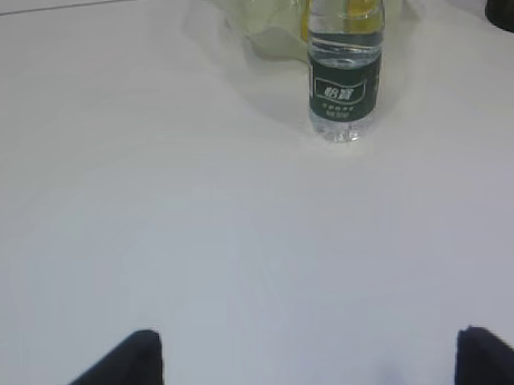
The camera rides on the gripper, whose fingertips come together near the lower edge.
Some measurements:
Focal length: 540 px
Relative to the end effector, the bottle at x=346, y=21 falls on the right.
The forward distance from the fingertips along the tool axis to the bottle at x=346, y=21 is 329 millimetres.
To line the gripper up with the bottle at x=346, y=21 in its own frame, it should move 30 millimetres to the right and 66 millimetres up.
